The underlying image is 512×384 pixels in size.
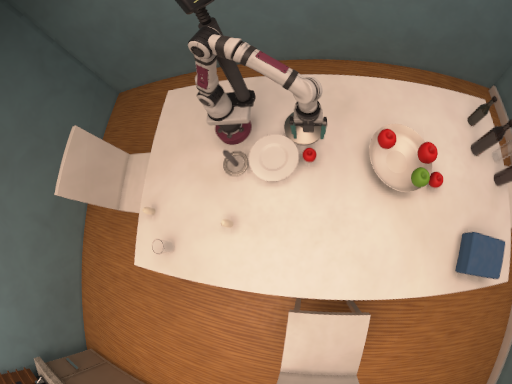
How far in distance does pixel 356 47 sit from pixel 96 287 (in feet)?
12.436

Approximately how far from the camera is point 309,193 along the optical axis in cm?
87.2

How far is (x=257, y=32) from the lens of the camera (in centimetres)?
161.8

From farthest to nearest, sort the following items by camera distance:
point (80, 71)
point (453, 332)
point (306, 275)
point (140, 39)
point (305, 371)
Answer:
1. point (80, 71)
2. point (140, 39)
3. point (453, 332)
4. point (305, 371)
5. point (306, 275)

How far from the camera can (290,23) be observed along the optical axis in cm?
147.6

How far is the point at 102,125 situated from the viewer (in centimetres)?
234.1

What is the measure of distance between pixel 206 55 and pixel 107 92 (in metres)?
2.885

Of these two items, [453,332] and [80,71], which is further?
[80,71]

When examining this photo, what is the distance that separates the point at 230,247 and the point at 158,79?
8.044ft

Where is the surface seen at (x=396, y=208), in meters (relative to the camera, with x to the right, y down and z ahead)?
(0.580, 0.068, 0.771)

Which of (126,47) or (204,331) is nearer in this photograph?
(204,331)

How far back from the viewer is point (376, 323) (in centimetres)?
126.9

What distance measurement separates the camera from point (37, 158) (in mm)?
1459

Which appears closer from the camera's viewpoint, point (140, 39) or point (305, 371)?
point (305, 371)

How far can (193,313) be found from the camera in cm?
161.2

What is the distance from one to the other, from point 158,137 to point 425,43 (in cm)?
239.3

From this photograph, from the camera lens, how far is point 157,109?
2.205m

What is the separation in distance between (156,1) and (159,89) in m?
1.187

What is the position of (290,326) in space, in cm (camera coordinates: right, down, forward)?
(18.9, 73.7, 103.0)

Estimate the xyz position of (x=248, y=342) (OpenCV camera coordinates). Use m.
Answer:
(-0.060, 1.204, 1.459)

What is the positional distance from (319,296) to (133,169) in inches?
60.47

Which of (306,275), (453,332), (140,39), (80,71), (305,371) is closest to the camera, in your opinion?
(306,275)

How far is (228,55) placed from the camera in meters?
0.428
